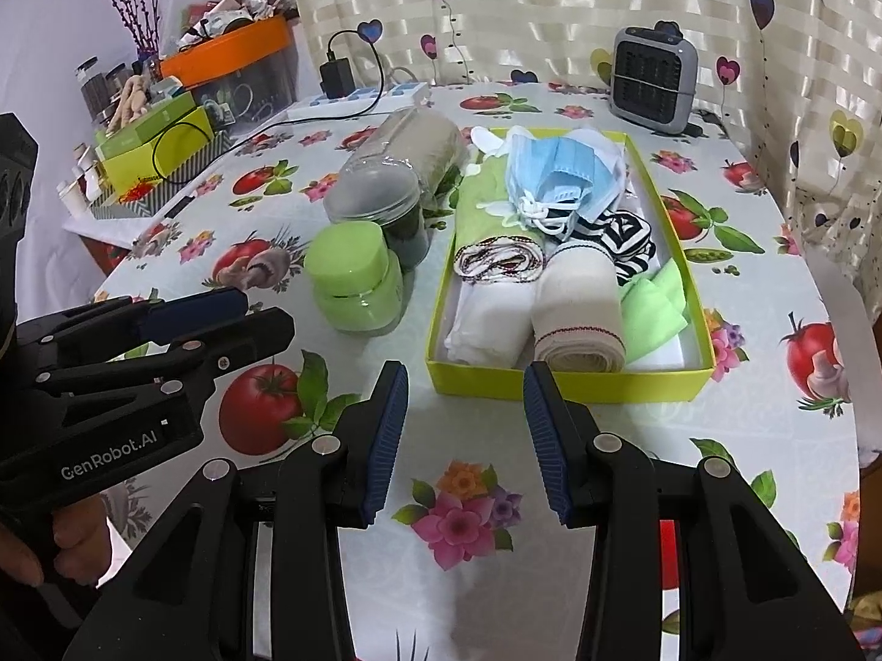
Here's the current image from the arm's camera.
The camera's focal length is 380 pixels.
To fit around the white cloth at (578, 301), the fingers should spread 0.045 metres.
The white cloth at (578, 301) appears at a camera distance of 0.176 metres.
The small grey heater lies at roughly 0.379 metres from the camera.
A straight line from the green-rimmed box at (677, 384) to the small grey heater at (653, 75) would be 0.397 metres long.
